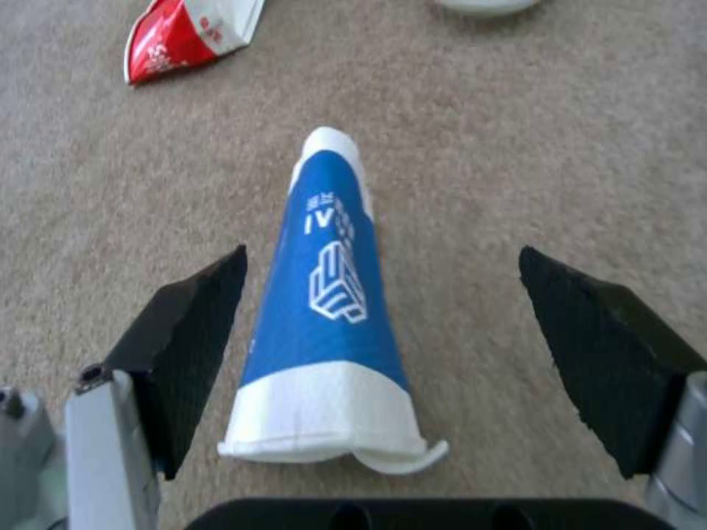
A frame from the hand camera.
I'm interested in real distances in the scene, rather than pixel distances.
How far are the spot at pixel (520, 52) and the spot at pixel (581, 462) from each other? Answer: Around 0.244 m
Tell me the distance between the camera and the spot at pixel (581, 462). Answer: Around 0.165 m
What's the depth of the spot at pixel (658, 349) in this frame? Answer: Around 0.077 m
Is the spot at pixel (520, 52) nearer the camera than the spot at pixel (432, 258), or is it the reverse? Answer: The spot at pixel (432, 258)
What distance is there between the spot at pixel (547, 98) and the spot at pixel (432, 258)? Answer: Around 0.141 m
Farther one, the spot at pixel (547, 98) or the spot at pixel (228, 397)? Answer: The spot at pixel (547, 98)
